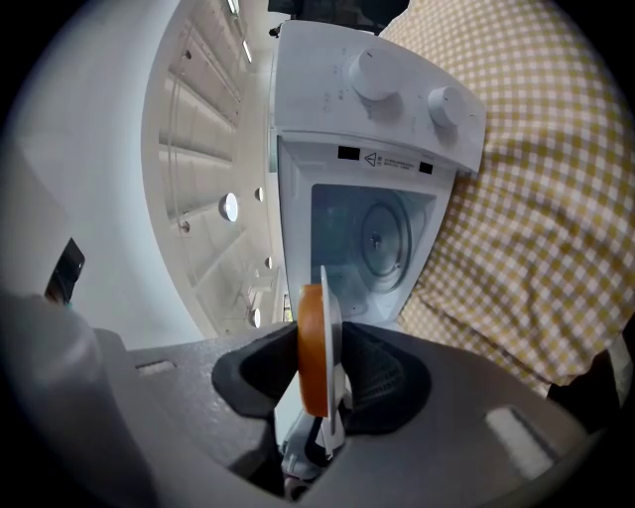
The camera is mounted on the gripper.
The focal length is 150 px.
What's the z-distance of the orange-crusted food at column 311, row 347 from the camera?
About 8.6 centimetres.
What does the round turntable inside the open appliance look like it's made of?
It looks like it's made of clear glass.
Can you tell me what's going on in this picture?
A gripper holds a thin white piece and a rounded orange item in front of an open white microwave, with checked fabric to the right.
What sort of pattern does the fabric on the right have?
It has a yellow and white checked pattern.
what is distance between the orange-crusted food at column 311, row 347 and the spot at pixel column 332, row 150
It's about 16.2 centimetres.
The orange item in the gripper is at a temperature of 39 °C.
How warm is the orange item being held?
39 °C
